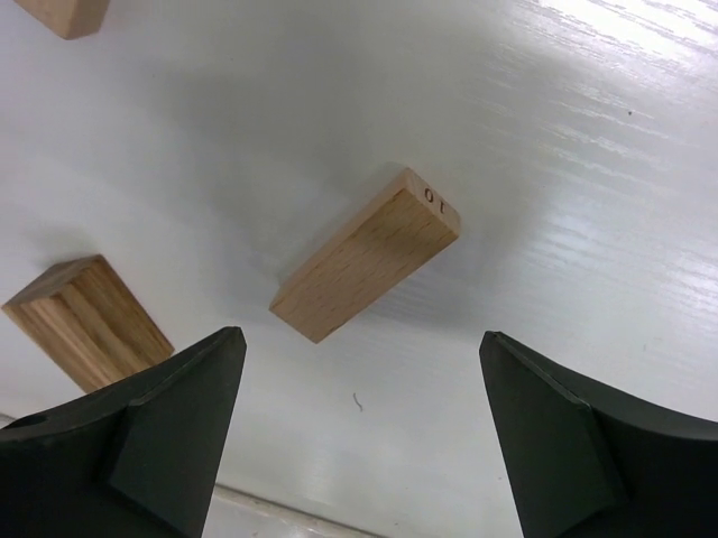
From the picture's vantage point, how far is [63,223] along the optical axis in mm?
178

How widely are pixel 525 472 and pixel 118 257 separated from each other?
17.2cm

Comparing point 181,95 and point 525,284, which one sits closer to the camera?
point 181,95

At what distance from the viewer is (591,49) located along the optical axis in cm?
11.1

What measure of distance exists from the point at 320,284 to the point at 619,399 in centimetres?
9.8

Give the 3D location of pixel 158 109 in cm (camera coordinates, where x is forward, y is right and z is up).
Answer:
(14.1, -6.7, 5.3)

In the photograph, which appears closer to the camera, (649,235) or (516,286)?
(649,235)

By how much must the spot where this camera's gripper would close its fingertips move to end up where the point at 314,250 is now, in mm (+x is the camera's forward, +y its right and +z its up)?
(16, -17, 30)

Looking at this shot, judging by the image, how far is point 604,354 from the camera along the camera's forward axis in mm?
172

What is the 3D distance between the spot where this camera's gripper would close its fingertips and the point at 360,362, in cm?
5.2

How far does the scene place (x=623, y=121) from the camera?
0.12m

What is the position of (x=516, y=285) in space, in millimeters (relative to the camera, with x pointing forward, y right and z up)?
(159, 54, -4)

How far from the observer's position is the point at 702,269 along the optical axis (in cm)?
14.3

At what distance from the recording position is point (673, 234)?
0.14 m

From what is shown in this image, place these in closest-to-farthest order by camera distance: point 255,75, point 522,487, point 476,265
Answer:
point 522,487
point 255,75
point 476,265

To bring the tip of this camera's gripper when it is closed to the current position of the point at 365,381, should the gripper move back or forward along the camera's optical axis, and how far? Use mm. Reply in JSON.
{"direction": "forward", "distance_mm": 56}

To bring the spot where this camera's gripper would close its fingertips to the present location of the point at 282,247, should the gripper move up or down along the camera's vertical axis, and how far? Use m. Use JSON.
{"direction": "up", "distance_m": 0.032}

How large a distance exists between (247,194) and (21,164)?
0.09 meters

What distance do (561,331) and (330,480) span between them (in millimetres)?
174

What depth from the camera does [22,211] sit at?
6.98 inches

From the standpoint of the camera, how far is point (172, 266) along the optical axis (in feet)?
0.60

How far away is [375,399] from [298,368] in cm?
4.0

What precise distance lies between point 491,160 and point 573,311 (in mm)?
67

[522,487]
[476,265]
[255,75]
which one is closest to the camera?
[522,487]

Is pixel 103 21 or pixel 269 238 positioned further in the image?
pixel 269 238

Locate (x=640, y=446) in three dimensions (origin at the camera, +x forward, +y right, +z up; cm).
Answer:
(6.2, 3.9, -2.5)

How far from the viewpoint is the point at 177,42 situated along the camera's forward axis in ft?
0.42
